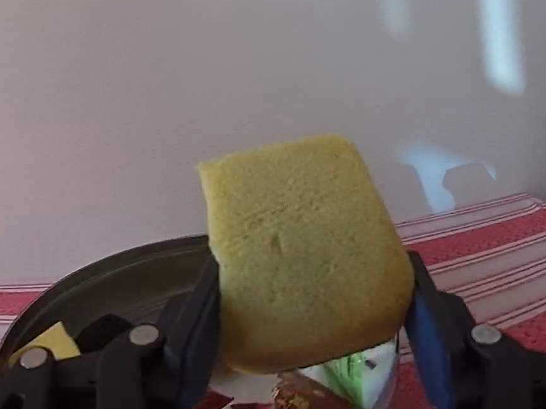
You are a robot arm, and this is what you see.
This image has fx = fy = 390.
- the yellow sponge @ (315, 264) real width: 5 centimetres
